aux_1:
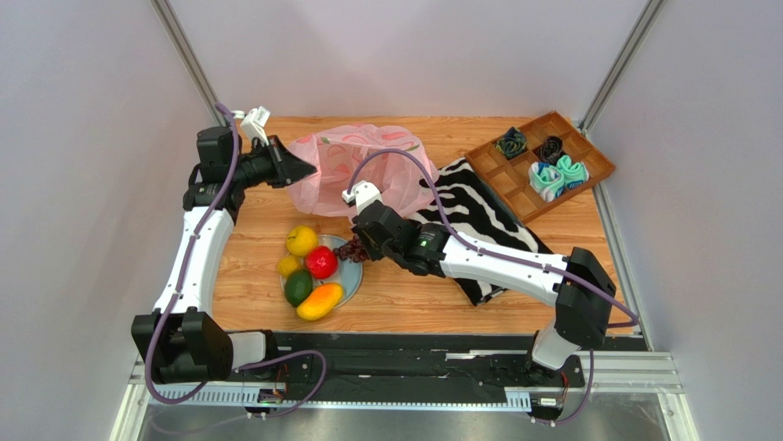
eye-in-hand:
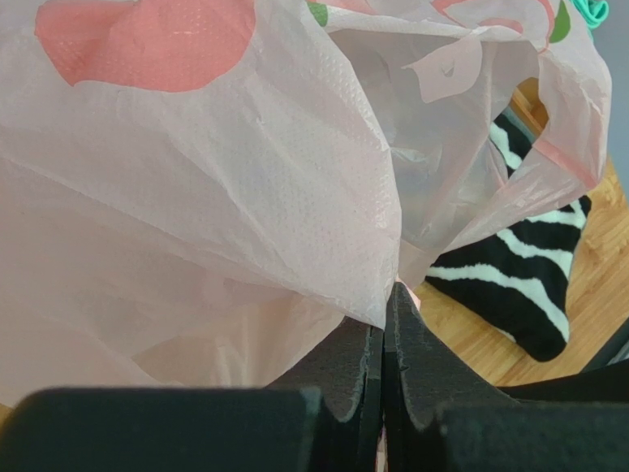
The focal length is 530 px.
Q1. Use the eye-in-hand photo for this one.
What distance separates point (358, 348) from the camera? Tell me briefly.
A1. Depth: 3.8 in.

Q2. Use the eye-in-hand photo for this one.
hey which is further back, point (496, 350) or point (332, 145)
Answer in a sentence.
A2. The farther one is point (496, 350).

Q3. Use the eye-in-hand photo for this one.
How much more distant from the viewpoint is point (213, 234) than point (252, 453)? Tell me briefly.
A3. About 3.2 in further away.

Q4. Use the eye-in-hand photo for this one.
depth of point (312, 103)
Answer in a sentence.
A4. Point (312, 103) sits about 4.6 in away.

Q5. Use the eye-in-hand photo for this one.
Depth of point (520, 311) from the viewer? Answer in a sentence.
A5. Its depth is about 21.0 in.

